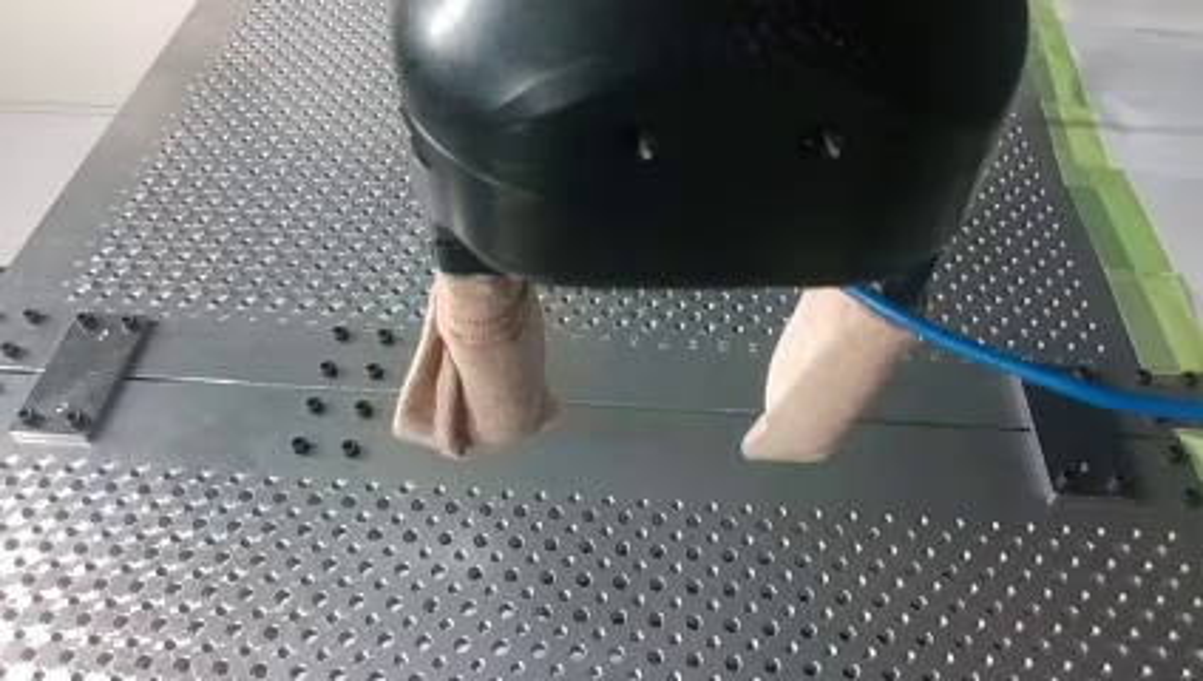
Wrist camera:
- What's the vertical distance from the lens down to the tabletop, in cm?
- 44 centimeters
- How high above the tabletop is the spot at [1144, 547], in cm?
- 0 centimeters
